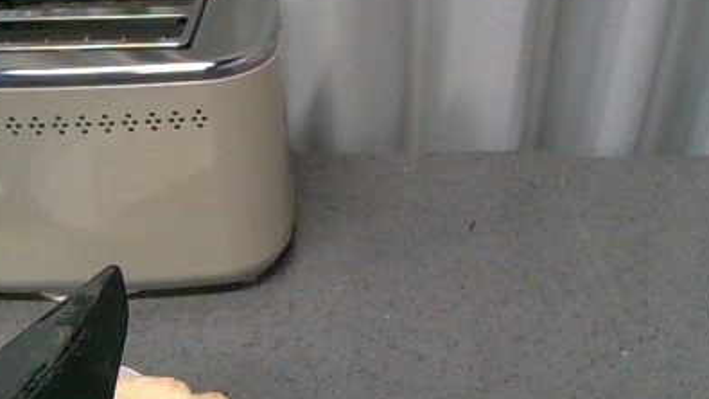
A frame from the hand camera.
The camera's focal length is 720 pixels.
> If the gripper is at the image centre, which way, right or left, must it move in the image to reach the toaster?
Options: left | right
left
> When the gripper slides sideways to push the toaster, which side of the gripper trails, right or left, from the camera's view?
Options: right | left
right
